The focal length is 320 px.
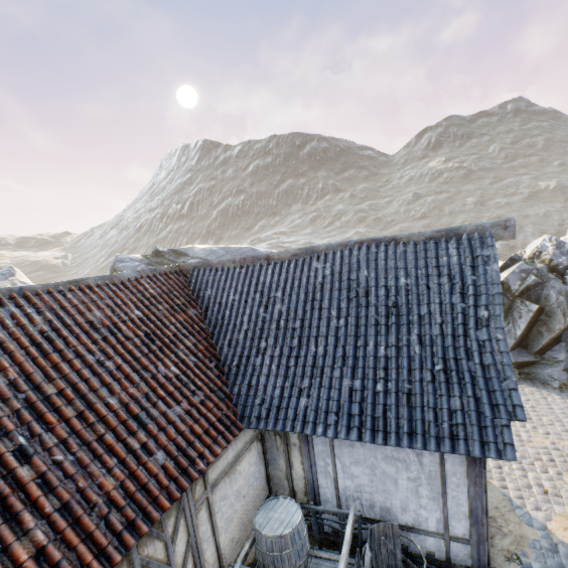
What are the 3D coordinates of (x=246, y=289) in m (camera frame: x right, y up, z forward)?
(-0.88, -0.15, 7.65)

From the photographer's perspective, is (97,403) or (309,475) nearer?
(97,403)

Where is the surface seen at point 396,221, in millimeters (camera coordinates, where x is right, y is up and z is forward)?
(22111, 12203, 63150)

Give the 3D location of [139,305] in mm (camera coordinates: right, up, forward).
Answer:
(-3051, -477, 6913)

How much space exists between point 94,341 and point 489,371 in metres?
6.43

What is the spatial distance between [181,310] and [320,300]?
3320mm

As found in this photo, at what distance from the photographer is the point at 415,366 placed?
17.1 feet

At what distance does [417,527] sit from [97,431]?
228 inches

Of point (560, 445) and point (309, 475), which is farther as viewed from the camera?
point (560, 445)

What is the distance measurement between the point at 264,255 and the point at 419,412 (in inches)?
189

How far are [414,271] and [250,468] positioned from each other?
198 inches

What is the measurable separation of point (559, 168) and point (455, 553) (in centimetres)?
8921

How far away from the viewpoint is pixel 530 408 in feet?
33.2

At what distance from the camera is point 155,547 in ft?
13.5

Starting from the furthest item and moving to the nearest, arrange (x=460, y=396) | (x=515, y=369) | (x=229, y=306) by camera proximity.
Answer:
(x=515, y=369) → (x=229, y=306) → (x=460, y=396)

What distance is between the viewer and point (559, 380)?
1121cm

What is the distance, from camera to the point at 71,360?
5043 millimetres

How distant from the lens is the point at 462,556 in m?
5.47

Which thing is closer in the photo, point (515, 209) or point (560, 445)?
point (560, 445)

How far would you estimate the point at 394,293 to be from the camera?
6023 millimetres

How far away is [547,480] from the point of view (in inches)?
283

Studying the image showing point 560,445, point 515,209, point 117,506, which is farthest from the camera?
point 515,209

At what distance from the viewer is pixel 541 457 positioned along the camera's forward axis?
26.0 feet
